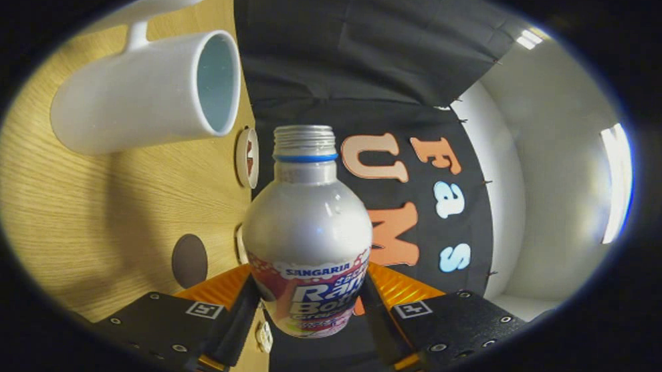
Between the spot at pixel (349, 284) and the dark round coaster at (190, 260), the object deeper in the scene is the dark round coaster at (190, 260).
